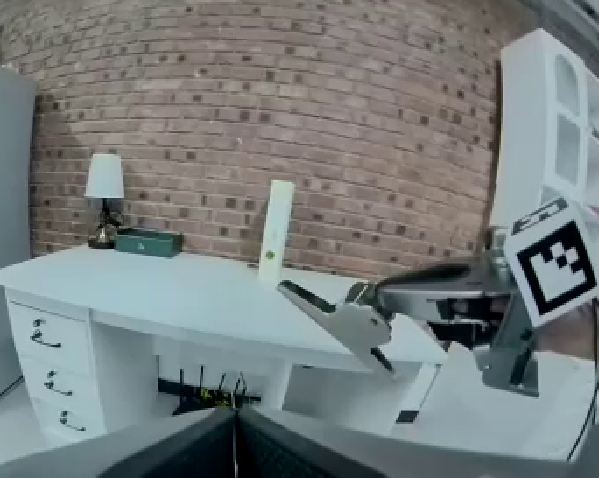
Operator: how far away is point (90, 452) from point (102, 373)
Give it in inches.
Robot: approximately 30.6 inches
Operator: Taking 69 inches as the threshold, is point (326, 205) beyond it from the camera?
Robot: no
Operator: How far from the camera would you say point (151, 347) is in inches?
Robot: approximately 38.0 inches
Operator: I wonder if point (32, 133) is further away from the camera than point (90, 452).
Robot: yes
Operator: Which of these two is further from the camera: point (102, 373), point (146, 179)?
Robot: point (146, 179)
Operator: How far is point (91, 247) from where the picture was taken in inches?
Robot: approximately 33.5 inches
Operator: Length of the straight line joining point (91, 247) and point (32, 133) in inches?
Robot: approximately 28.7 inches
